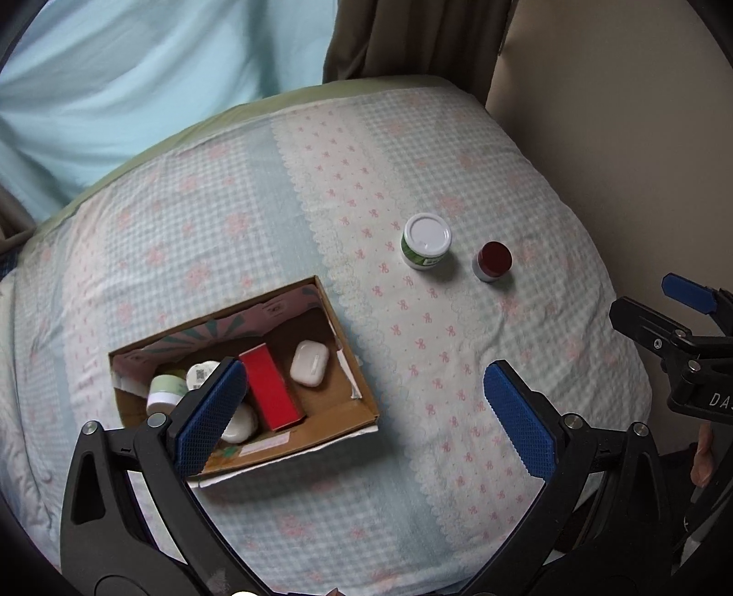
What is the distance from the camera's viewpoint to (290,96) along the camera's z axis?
50.6cm

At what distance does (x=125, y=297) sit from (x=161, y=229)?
13.3 cm

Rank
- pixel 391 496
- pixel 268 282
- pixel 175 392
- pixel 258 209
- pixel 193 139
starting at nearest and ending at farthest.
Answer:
1. pixel 175 392
2. pixel 391 496
3. pixel 268 282
4. pixel 258 209
5. pixel 193 139

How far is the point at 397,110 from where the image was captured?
501 mm

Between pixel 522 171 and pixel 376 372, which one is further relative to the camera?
pixel 522 171

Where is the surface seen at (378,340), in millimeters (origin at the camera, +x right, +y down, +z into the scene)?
(15, 72, 353)

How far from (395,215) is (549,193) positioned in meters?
0.345

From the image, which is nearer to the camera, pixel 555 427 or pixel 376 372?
pixel 555 427

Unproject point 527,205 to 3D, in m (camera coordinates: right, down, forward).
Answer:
(0.297, -0.145, 0.449)

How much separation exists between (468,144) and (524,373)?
0.427 m

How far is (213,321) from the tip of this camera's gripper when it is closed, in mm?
212

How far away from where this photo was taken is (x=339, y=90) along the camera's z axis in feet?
1.698

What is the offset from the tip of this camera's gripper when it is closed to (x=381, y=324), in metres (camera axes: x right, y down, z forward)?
(0.019, 0.018, 0.229)

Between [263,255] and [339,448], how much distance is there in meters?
0.277

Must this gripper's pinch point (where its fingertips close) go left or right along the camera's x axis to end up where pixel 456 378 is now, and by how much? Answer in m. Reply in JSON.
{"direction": "right", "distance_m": 0.116}

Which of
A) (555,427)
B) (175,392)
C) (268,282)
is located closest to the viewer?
(555,427)

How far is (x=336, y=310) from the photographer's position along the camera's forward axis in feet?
1.194

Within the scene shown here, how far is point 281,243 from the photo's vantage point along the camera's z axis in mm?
390

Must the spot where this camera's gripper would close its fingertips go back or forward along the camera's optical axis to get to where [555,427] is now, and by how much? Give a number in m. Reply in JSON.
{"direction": "back", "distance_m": 0.068}

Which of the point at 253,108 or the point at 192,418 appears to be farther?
the point at 253,108

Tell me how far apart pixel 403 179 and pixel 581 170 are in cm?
45.5

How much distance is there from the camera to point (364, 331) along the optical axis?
0.355 meters

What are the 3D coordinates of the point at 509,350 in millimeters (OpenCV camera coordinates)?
(200, 93, 353)

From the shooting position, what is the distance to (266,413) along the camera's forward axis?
0.913ft

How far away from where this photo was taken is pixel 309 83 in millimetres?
679

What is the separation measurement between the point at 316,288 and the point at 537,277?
13.56 inches

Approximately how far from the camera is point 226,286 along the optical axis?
1.186 ft
